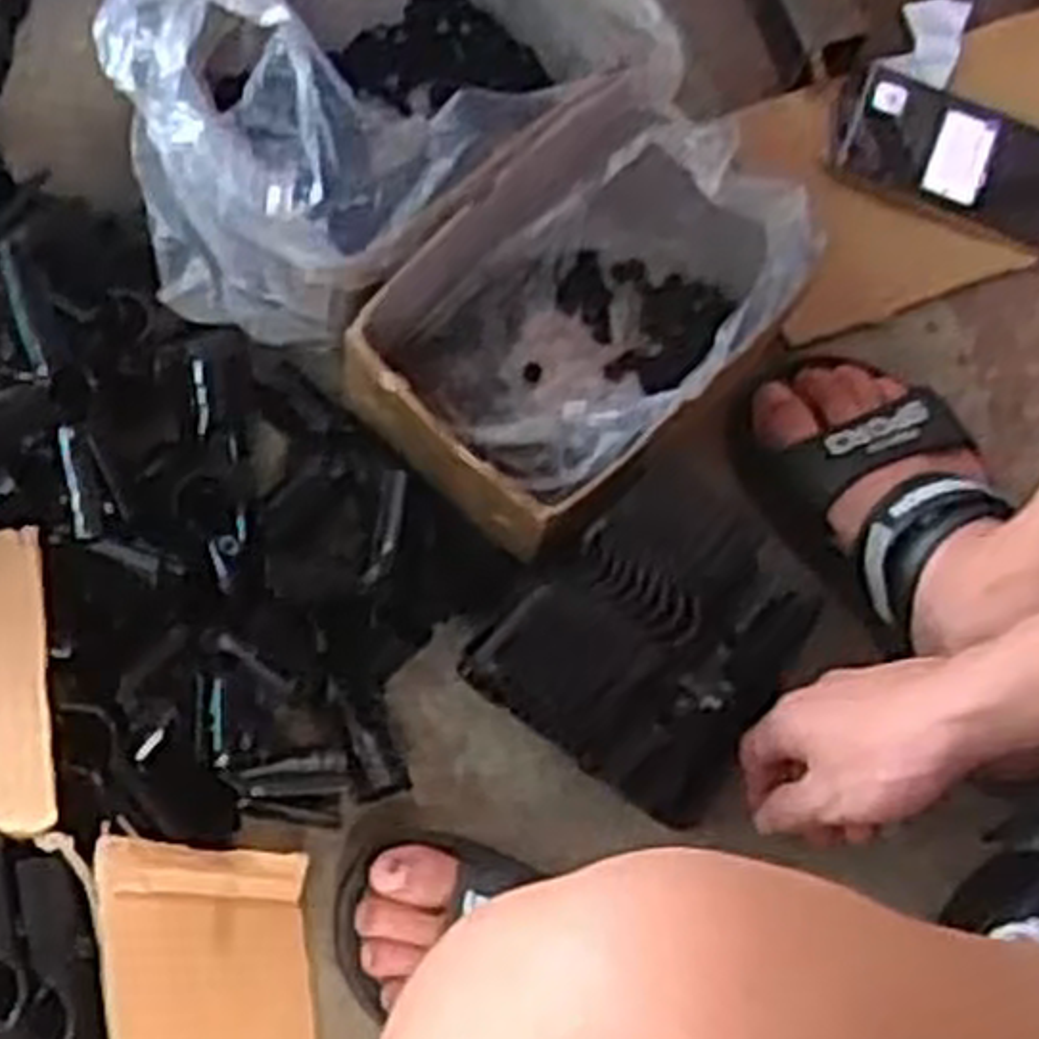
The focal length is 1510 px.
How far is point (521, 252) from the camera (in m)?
0.704
